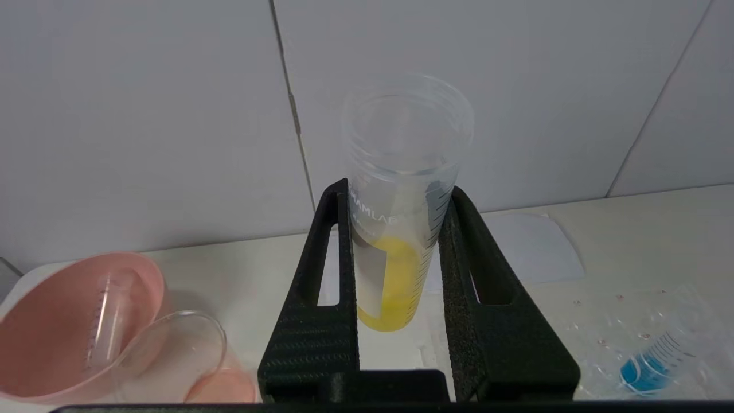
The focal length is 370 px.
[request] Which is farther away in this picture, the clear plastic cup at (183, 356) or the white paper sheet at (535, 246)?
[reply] The white paper sheet.
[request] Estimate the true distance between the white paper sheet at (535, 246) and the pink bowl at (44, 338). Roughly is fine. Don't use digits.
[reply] Fifty-five centimetres.
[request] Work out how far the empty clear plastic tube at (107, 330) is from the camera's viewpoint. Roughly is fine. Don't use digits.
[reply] Thirty-seven centimetres.
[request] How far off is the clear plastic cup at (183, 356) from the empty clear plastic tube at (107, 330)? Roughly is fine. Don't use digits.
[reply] Eight centimetres.
